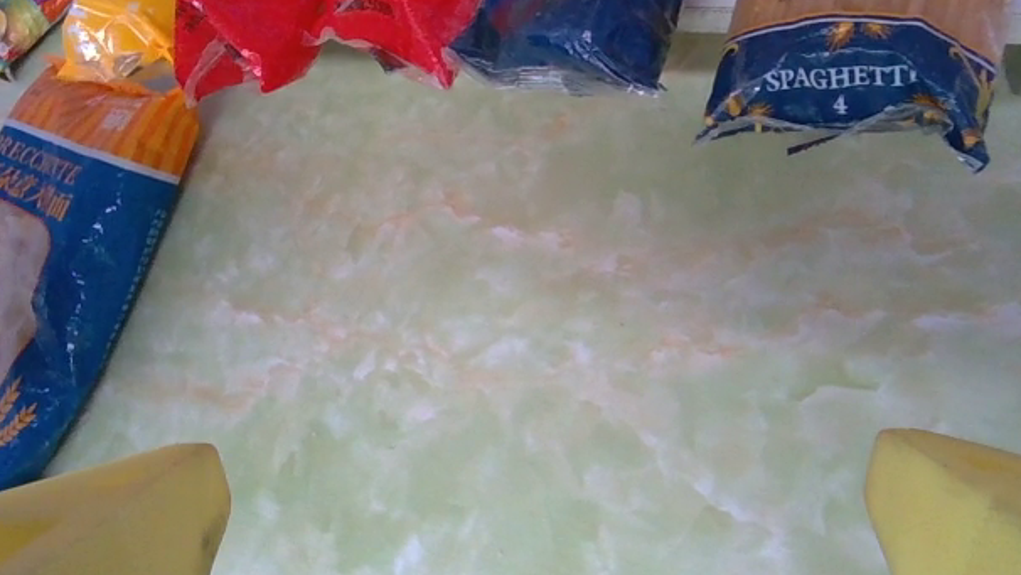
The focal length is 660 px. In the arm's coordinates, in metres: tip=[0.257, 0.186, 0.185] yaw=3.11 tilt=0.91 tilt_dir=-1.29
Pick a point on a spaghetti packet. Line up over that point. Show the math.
Spaghetti packet: at (871, 17)
Spot straight below the gripper: (726, 485)
Gap right in the picture ≈ 0.069 m
Gap up in the picture ≈ 0.111 m
Picture right, in the arm's axes = (cos(yaw), sin(yaw)) = (cos(3.11), sin(3.11)) = (-1.000, 0.032)
Picture up, in the arm's axes = (-sin(yaw), cos(yaw)) = (-0.032, -1.000)
Move = gap right × picture right + gap up × picture up = 0.069 × (-1.000, 0.032) + 0.111 × (-0.032, -1.000) = (-0.073, -0.109) m
Target = tip + move = (0.257, 0.186) + (-0.073, -0.109) = (0.184, 0.077) m
Length of the move = √((-0.073)² + (-0.109)²) = 0.131 m
Lined up already (within 0.02 m)? 0.131 ≥ 0.02, so no
